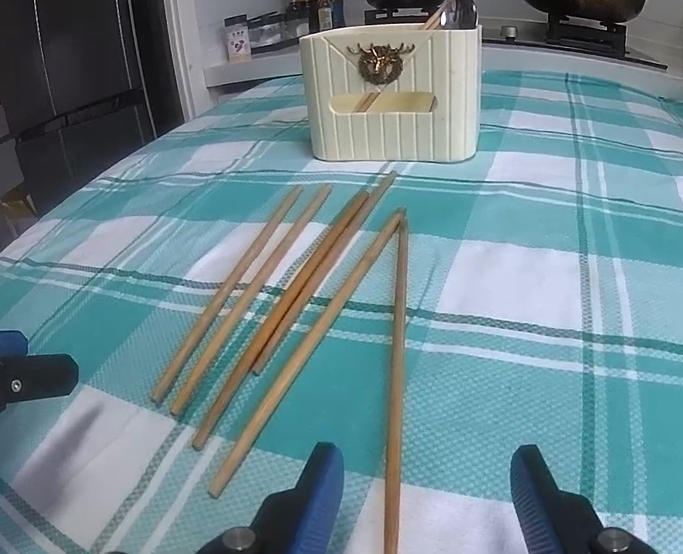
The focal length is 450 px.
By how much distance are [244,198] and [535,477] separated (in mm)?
337

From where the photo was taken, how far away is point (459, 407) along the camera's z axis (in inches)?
6.74

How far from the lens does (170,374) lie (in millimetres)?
210

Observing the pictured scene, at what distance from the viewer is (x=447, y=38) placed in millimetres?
321

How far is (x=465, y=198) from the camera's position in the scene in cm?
32.2

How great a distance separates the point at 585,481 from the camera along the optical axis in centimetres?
13.1

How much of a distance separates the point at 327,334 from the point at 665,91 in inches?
30.44

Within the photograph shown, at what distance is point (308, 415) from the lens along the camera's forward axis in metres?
0.180

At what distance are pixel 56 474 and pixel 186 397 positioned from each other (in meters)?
0.080

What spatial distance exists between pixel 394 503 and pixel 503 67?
0.782m

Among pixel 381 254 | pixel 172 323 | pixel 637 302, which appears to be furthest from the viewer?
pixel 381 254

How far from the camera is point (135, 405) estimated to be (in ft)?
0.648

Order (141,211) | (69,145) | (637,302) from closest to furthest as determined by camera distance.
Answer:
(637,302)
(141,211)
(69,145)

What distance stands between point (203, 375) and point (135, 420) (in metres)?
0.041

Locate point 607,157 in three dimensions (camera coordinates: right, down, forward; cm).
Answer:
(25.7, -12.9, 37.8)

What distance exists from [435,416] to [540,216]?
18.7 centimetres

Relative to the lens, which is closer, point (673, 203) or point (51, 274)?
point (673, 203)

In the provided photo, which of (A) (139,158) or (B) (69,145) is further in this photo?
(B) (69,145)

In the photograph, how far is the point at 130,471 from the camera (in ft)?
0.541

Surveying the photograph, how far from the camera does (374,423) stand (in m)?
0.171

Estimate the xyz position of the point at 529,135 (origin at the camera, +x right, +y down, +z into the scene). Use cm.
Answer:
(19.8, -16.2, 44.1)

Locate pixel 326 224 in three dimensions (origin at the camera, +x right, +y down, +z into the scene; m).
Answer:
(-0.011, -0.037, 0.313)
